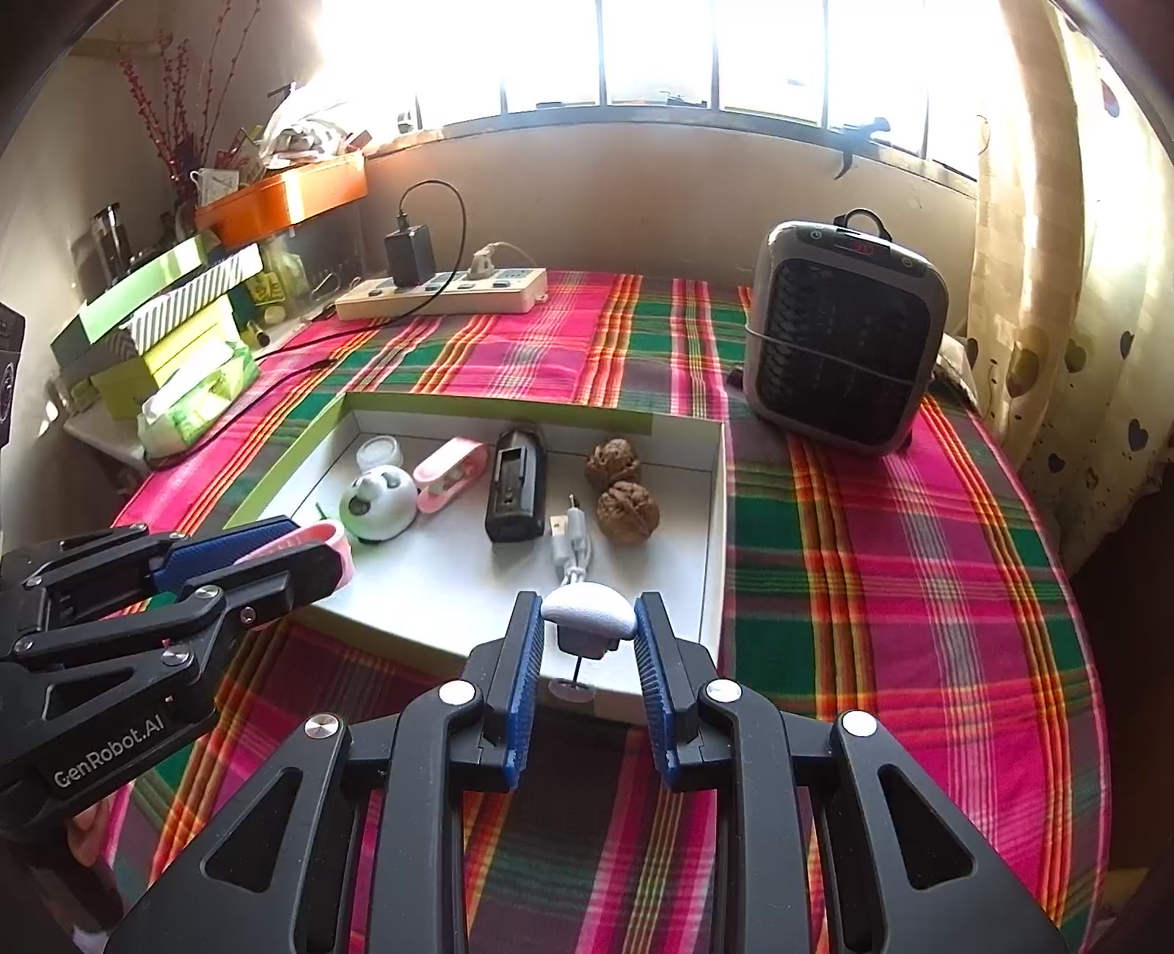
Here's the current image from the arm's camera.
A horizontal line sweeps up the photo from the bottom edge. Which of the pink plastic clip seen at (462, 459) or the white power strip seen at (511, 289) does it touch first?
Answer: The pink plastic clip
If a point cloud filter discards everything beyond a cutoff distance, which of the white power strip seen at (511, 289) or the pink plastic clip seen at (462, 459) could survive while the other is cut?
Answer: The pink plastic clip
